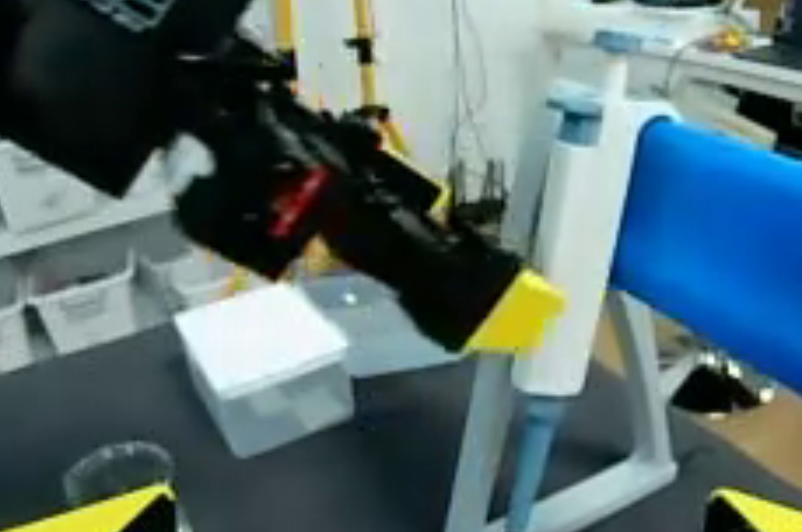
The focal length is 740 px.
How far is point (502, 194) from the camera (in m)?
2.952
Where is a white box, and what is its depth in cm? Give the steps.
Location: (264, 351)
Edge pixels: (197, 391), (346, 341)
Span in pixels = sqrt((346 - 197)^2 + (391 - 341)^2) = 157 px
Actual span ≈ 11.6 cm
Distance from the camera = focal length * actual span / span in pixels = 740 * 11.6 / 157 = 54.7 cm
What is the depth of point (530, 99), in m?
2.891
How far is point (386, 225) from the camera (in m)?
0.163
